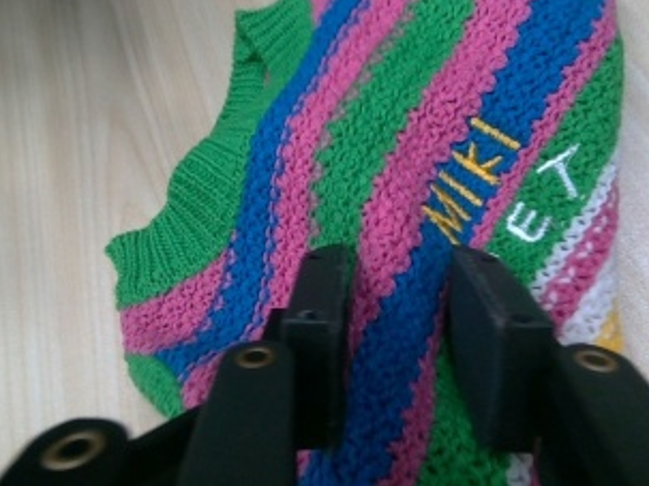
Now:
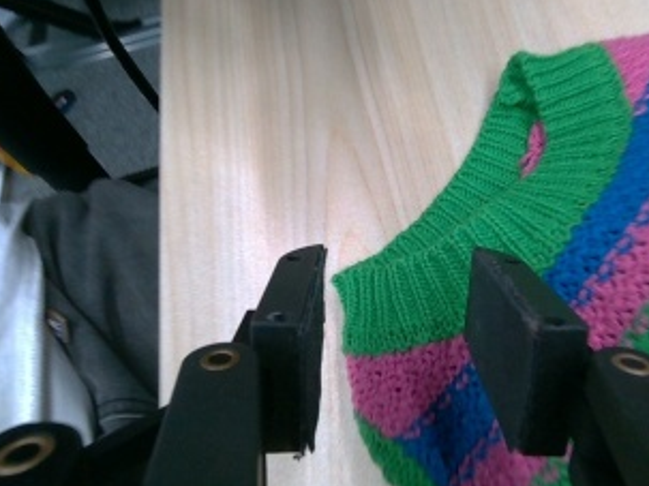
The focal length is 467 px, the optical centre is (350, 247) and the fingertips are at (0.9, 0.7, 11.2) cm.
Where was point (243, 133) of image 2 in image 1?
[38, 142]
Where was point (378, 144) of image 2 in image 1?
[148, 121]
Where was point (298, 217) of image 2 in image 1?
[87, 201]
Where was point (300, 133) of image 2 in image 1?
[85, 128]
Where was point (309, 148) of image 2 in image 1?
[93, 139]
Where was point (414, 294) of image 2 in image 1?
[169, 242]
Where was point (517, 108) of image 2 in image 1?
[252, 62]
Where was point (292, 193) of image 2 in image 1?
[81, 182]
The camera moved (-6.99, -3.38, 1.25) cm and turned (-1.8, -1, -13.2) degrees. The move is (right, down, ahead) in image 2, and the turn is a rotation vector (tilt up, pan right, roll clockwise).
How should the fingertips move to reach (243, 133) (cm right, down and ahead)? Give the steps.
In image 1: (38, 142)
Lens distortion: small
With the camera's turn undone = (38, 142) rotated by (1.8, 1, 13.2) degrees = (80, 60)
Parallax in x = 80 - 243 = -163 px
Pixels from centre = 80 - 350 = -270 px
Depth = (focal length · move right - pixels from centre · move ahead) / parallax = (467 · (-6.99) - (-270) · 1.25) / (-163) = (-3264.33 - (-337.5)) / (-163) = -2926.83 / (-163) = 18.0 cm
Right of the camera = (x - centre x) · depth / focal length = (243 - 350) · 18.0 / 467 = -4.1 cm
Down from the camera = (y - centre y) · depth / focal length = (133 - 247) · 18.0 / 467 = -4.4 cm
From the fingertips = (right, down, depth) - fingertips = (-4.1, -4.4, 18.0) - (0.9, 0.7, 11.2) = (-5.0, -5.1, 6.8) cm
Between the fingers? no
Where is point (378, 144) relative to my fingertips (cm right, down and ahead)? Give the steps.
In image 1: (148, 121)
Lens distortion: small
With the camera's turn undone = (148, 121) rotated by (1.8, 1, 13.2) degrees = (191, 64)
Parallax in x = 191 - 378 = -187 px
Pixels from centre = 191 - 350 = -159 px
Depth = (focal length · move right - pixels from centre · move ahead) / parallax = (467 · (-6.99) - (-159) · 1.25) / (-187) = (-3264.33 - (-198.75)) / (-187) = -3065.58 / (-187) = 16.4 cm
Right of the camera = (x - centre x) · depth / focal length = (378 - 350) · 16.4 / 467 = 1.0 cm
Down from the camera = (y - centre y) · depth / focal length = (144 - 247) · 16.4 / 467 = -3.6 cm
From the fingertips = (right, down, depth) - fingertips = (1.0, -3.6, 16.4) - (0.9, 0.7, 11.2) = (0.1, -4.3, 5.2) cm
Between the fingers? no
